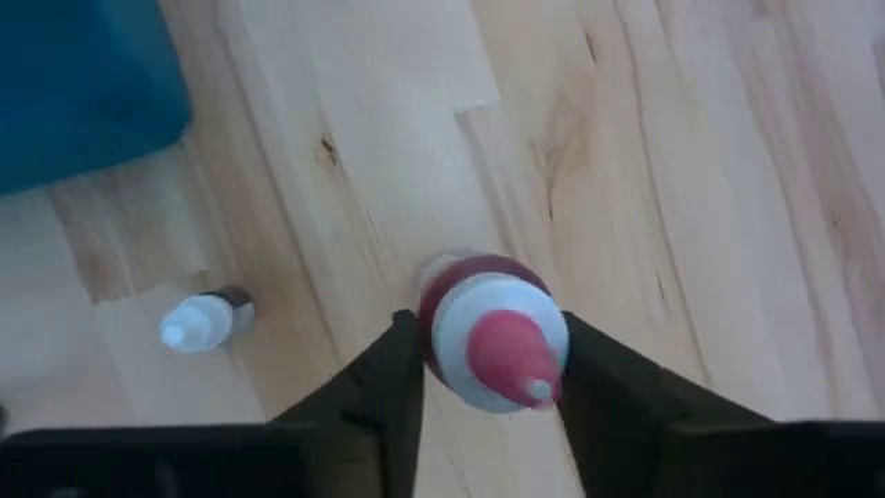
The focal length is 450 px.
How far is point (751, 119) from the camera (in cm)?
20.2
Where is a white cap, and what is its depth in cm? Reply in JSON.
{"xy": [198, 324], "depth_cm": 13.2}
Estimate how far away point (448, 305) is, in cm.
9.0
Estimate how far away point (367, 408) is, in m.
0.062
